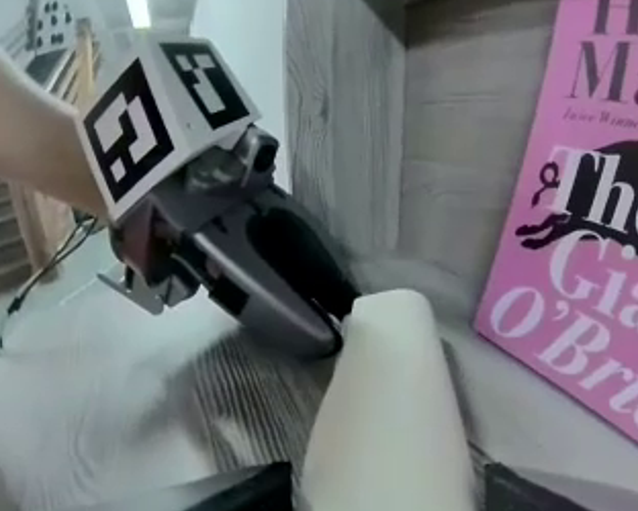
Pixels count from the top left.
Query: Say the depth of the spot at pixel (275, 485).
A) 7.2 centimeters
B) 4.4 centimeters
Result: A)
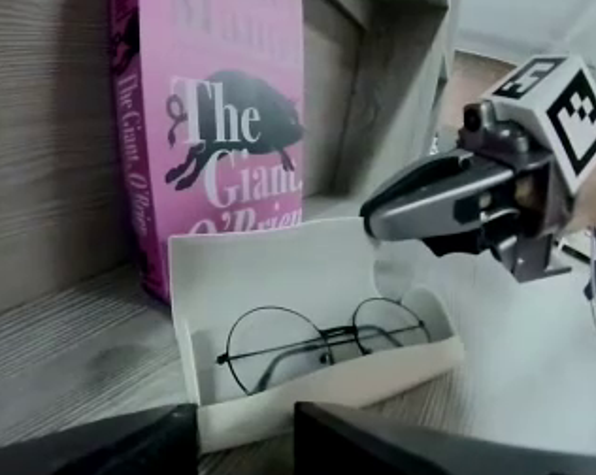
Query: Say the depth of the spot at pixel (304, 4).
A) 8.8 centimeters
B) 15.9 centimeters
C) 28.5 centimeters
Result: C)
